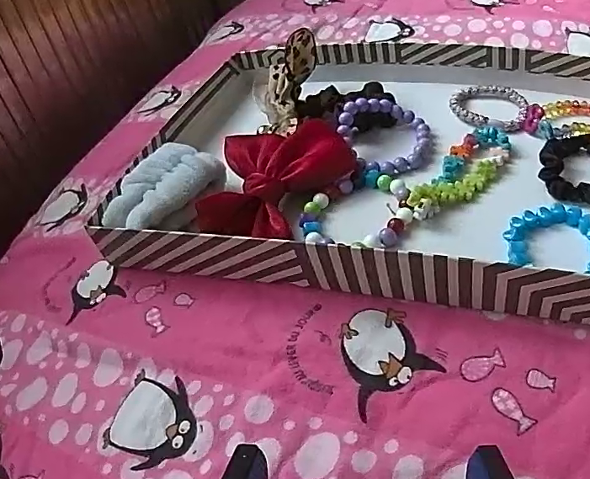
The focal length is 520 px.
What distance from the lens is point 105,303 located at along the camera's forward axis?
30.3 centimetres

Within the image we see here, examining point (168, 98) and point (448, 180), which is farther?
point (168, 98)

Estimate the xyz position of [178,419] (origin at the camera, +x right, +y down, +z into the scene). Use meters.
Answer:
(-0.057, 0.084, 0.233)

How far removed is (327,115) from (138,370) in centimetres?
22.3

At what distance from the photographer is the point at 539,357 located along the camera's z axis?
20.8 centimetres

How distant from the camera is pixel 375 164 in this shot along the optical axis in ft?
1.04

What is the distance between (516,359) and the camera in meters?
0.21

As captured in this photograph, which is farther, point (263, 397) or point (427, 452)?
point (263, 397)

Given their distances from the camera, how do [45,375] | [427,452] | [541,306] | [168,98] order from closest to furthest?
[427,452], [541,306], [45,375], [168,98]

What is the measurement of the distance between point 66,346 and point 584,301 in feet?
0.91

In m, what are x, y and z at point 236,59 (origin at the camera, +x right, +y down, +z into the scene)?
(-0.054, -0.160, 0.441)

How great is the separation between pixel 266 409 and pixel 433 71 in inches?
11.46

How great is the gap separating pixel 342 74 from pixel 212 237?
0.733 ft

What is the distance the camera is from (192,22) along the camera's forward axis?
729 mm

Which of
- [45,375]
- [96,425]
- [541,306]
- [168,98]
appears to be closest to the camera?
[541,306]

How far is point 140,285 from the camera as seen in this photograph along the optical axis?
308mm

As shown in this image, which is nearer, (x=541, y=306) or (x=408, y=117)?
(x=541, y=306)

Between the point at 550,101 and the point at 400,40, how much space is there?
0.17 metres

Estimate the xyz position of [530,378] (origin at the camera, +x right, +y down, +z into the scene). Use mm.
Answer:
(102, 58, 202)

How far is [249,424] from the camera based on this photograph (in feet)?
0.73

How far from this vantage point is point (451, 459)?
186 mm

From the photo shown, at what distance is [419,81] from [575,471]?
315 millimetres

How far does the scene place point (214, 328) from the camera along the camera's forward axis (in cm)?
26.8
